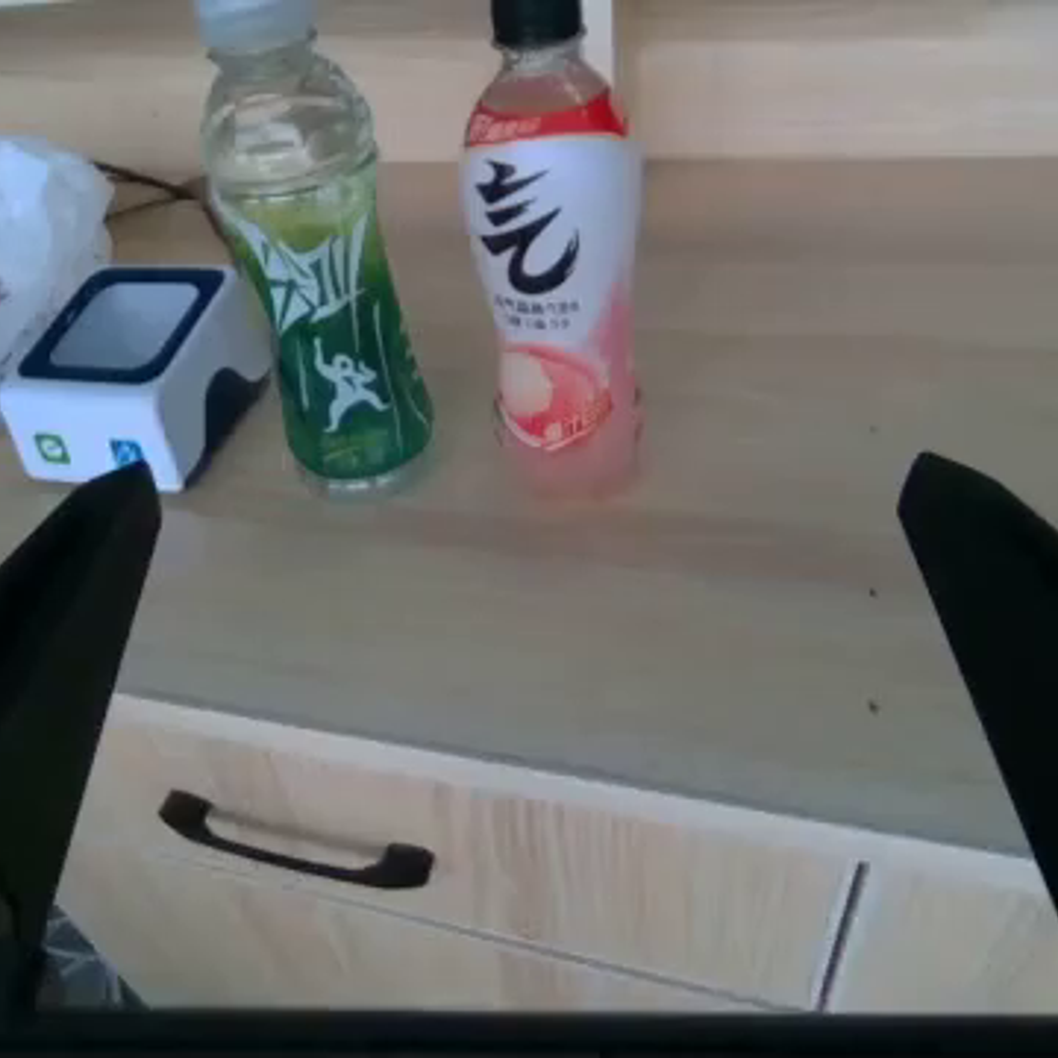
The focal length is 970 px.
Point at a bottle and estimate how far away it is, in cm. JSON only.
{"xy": [289, 151], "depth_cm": 34.5}
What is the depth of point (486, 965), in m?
0.51
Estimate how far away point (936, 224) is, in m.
0.56
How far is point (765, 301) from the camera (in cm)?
53.6
